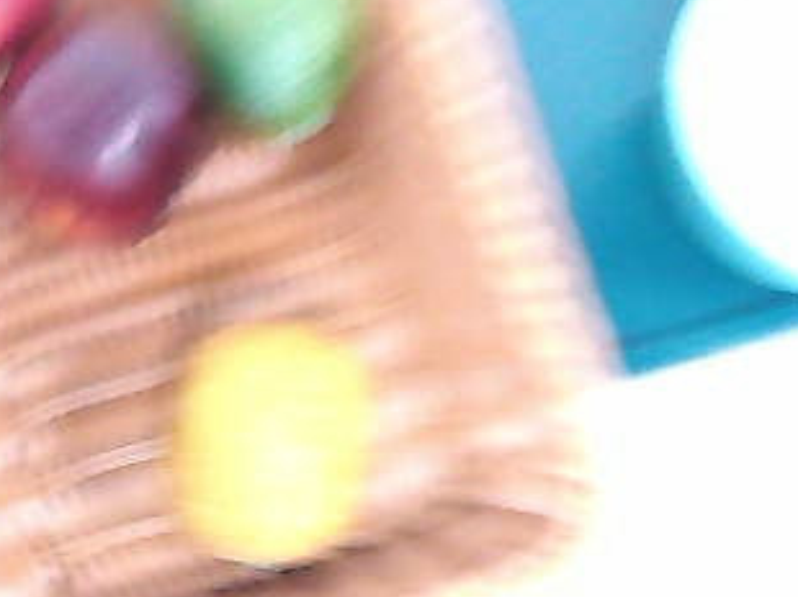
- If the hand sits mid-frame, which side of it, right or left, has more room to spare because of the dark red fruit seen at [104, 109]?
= right
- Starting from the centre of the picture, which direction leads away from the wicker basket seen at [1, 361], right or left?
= right
